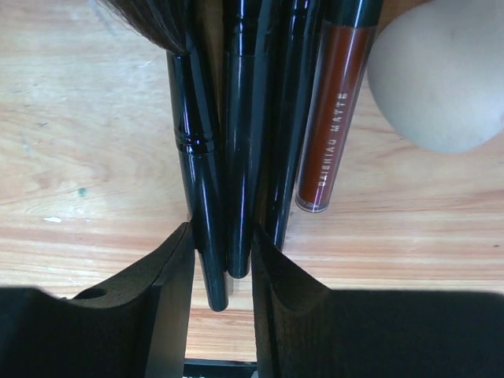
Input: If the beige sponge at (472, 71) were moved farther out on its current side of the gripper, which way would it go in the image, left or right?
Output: Right.
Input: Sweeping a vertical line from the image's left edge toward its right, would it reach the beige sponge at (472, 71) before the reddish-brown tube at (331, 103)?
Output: No.
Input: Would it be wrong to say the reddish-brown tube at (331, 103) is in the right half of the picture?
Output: No.
